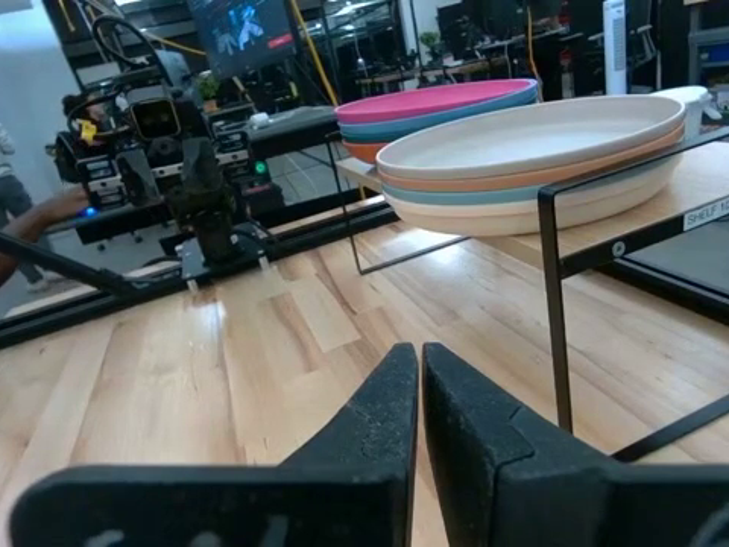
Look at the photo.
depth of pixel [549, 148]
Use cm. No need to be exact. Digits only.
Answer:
35
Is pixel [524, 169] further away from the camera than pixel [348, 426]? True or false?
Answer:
True.
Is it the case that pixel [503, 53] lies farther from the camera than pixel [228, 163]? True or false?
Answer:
True.
